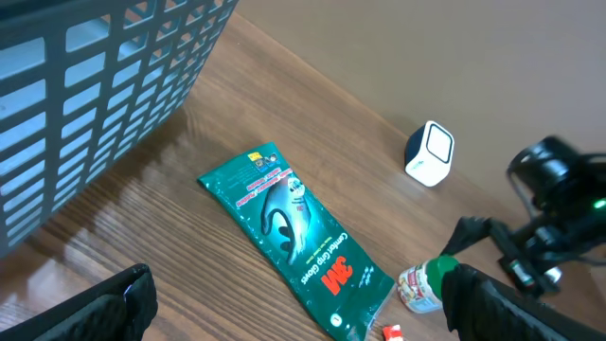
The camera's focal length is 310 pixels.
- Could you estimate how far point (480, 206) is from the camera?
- Somewhere near 0.794 metres.
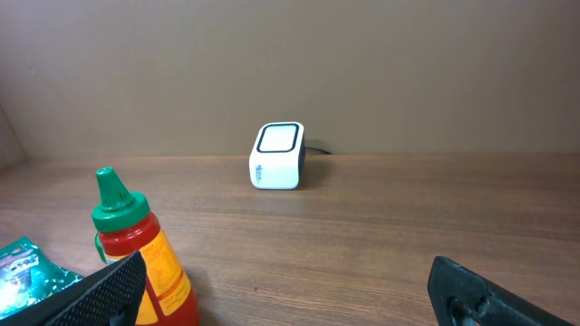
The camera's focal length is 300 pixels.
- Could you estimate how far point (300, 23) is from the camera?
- Somewhere near 0.540 metres.
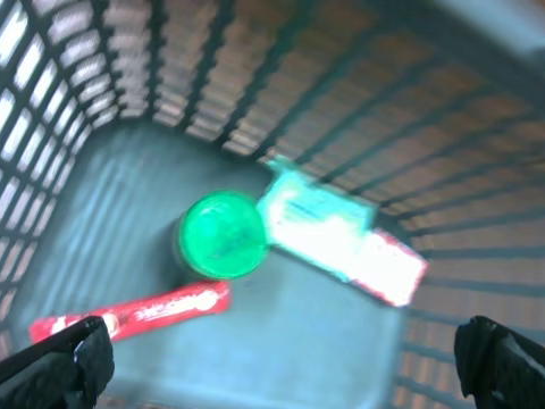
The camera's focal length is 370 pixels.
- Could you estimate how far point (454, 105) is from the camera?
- Somewhere near 0.224 metres.
